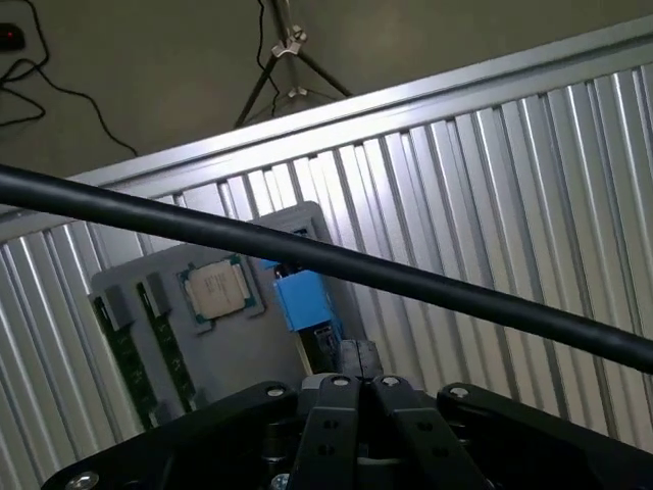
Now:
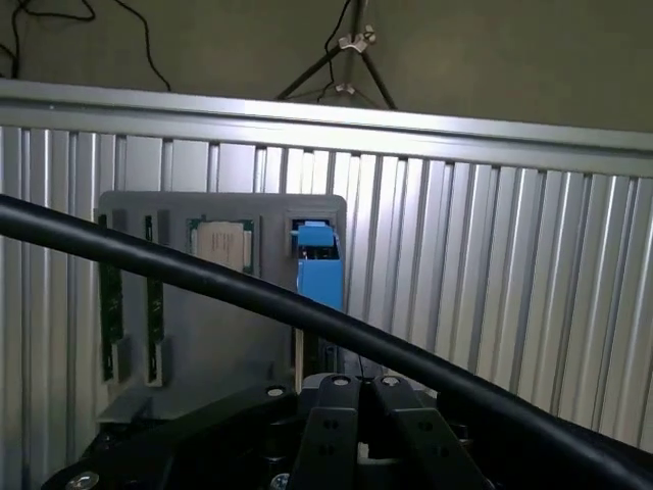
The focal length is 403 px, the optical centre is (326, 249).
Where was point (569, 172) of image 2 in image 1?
[523, 98]
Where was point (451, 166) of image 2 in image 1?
[407, 135]
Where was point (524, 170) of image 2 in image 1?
[479, 113]
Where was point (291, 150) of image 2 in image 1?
[250, 174]
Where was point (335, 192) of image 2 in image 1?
[305, 199]
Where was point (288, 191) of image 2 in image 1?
[261, 214]
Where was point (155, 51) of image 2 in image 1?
[110, 122]
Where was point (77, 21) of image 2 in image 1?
[30, 122]
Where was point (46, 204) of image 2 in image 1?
[45, 308]
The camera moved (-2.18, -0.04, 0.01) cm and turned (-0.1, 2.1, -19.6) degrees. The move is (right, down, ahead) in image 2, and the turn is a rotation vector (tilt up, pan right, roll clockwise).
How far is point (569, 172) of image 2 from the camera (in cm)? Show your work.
In image 1: (523, 98)
Lens distortion: small
With the camera's turn undone = (523, 98) rotated by (0.1, -2.1, 19.6) degrees = (544, 171)
Shift in x = 544 - 569 = -25 px
Pixels from centre = 544 - 326 = 218 px
Depth = (focal length · move right - pixels from centre · move ahead) / shift = (403 · (-2.18) - 218 · 0.01) / (-25) = (-878.54 - 2.18) / (-25) = -880.72 / (-25) = 35.2 cm
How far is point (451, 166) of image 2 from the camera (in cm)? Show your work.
In image 1: (407, 135)
Lens distortion: small
With the camera's turn undone = (407, 135) rotated by (0.1, -2.1, 19.6) degrees = (425, 166)
Shift in x = 425 - 451 = -26 px
Pixels from centre = 425 - 326 = 99 px
Depth = (focal length · move right - pixels from centre · move ahead) / shift = (403 · (-2.18) - 99 · 0.01) / (-26) = (-878.54 - 0.99) / (-26) = -879.53 / (-26) = 33.8 cm
